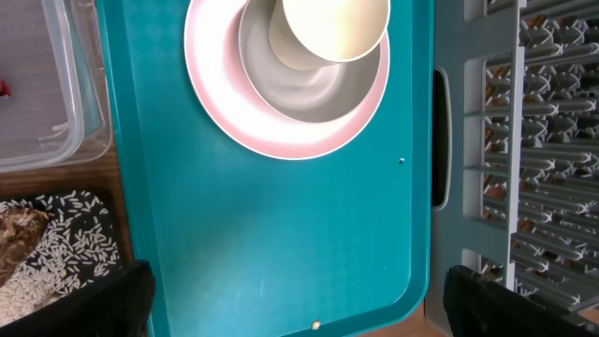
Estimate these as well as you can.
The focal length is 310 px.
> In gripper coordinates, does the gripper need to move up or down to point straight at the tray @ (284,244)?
down
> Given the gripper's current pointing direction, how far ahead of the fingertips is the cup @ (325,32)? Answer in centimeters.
about 14.3 cm
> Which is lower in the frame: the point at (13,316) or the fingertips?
the point at (13,316)
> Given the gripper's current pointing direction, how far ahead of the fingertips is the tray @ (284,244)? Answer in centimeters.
about 17.2 cm
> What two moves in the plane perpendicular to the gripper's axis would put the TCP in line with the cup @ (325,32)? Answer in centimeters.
right by 1.7 cm, up by 6.5 cm
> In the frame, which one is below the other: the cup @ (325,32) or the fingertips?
the fingertips
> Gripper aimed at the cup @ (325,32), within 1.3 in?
no
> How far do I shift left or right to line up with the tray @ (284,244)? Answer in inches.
left by 0.6 in
